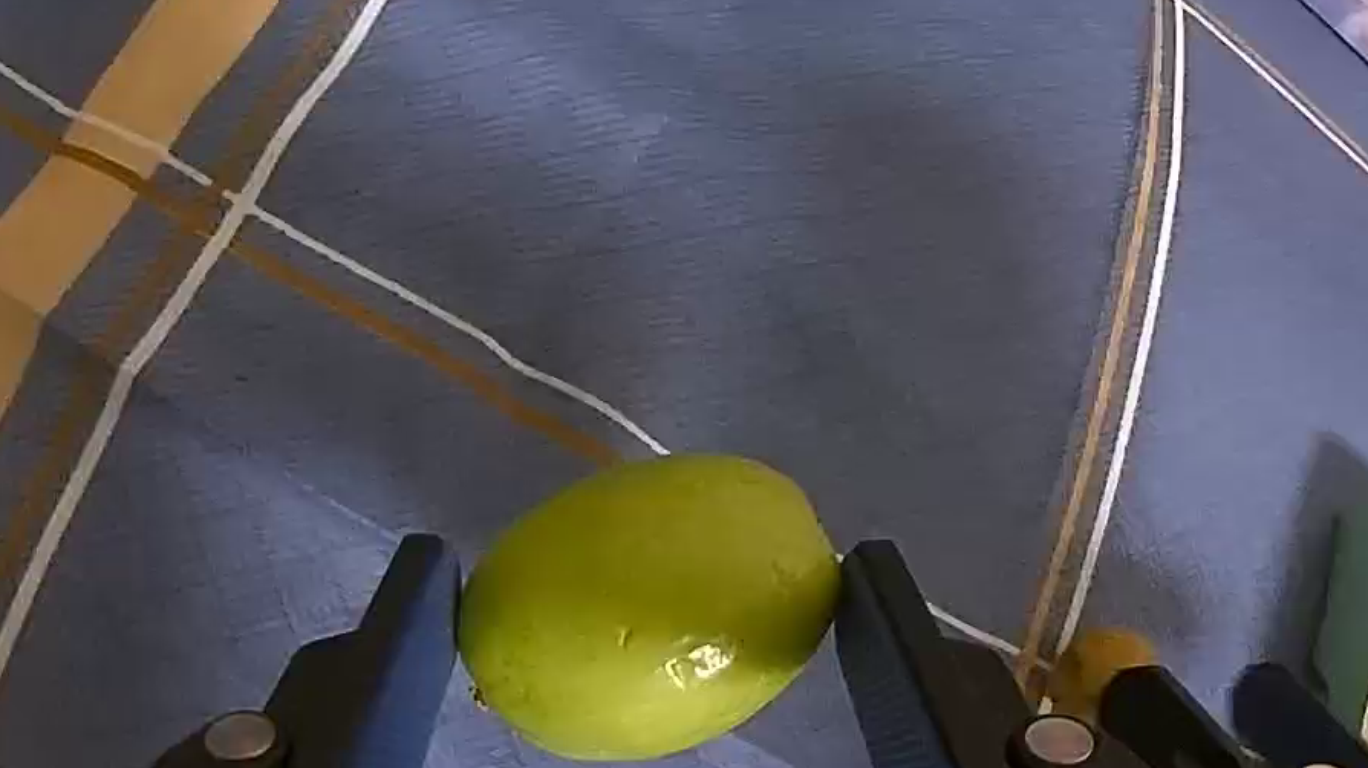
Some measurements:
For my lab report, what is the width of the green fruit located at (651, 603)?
5.0 centimeters.

